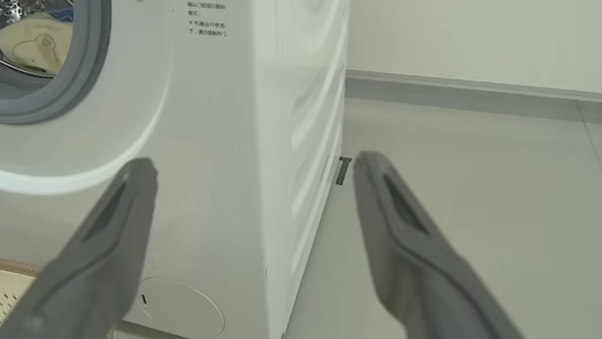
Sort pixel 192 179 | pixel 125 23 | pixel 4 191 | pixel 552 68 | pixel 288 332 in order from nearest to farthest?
pixel 125 23 < pixel 192 179 < pixel 4 191 < pixel 288 332 < pixel 552 68

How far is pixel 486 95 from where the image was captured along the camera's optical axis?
3.760 ft

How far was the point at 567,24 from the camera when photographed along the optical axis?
94.3 centimetres

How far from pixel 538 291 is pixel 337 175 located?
336 millimetres

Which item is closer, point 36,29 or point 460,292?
point 460,292

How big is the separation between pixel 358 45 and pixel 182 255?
0.67 m

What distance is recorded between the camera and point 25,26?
56.3cm

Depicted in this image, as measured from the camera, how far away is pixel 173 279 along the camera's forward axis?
0.55 meters

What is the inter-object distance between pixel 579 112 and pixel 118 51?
101.0cm

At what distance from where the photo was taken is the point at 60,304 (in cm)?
7.2

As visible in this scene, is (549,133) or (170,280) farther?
(549,133)

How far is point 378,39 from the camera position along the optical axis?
3.352ft

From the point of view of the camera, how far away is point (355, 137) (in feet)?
3.32

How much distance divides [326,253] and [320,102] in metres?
0.25

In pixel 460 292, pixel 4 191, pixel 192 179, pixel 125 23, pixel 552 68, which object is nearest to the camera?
pixel 460 292

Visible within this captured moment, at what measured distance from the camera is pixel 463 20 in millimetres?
971

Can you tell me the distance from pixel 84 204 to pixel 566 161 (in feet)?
2.74

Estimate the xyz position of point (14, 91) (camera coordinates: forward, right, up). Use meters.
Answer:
(0.491, -0.296, 0.079)

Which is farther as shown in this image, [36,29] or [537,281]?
[537,281]

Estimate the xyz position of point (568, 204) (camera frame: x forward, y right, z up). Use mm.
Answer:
(867, 432, -54)

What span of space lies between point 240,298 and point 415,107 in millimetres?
702

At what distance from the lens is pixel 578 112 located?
1.10 metres

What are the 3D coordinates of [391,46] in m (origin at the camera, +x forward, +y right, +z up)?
(1.025, 0.185, 0.253)
